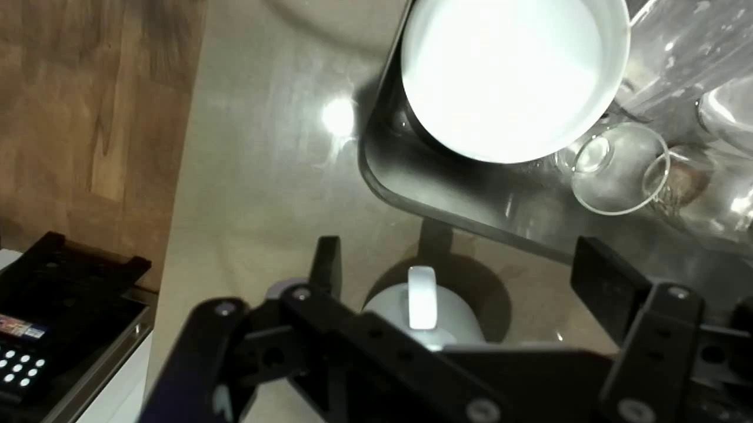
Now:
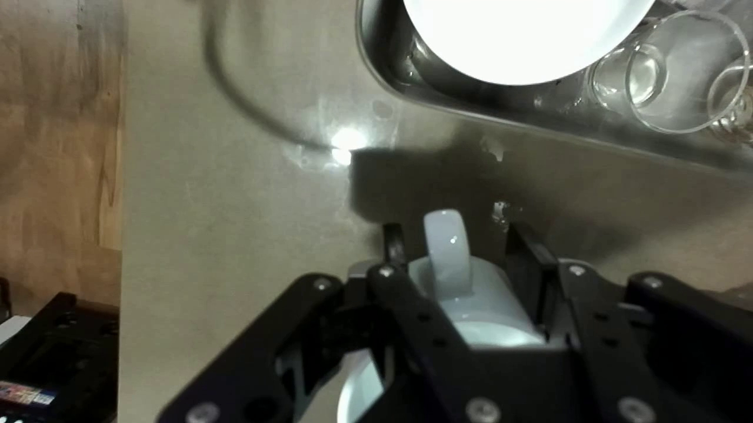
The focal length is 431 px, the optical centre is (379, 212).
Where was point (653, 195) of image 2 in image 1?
[560, 288]
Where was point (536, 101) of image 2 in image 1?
hidden
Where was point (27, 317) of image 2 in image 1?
[16, 252]
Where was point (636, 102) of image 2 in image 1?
[588, 171]
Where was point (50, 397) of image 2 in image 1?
[41, 332]
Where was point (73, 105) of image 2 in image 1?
[72, 52]
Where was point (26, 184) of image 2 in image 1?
[21, 124]
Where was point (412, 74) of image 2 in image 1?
[404, 124]
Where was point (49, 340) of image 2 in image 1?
[38, 277]
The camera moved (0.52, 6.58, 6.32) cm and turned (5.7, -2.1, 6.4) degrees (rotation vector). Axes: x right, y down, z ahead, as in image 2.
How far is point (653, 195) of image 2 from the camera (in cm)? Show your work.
Match in image 1: (560, 288)
Lens distortion: small
Without the rotation = (560, 288) rotated by (-5.7, 2.1, -6.4) degrees = (593, 312)
Shift in y = 312 − 195 = 117 px
Pixels from centre = 312 − 212 = 100 px
Depth = (focal length × move down − pixels from centre × move ahead) ÷ shift = (431 × 6.58 − 100 × 6.32) ÷ 117 = (2835.98 − 632) ÷ 117 = 2203.98 ÷ 117 = 18.8 cm
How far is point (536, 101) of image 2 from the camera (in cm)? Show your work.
Match in image 1: hidden, so can't triangulate
Estimated depth ≈ 34.5 cm
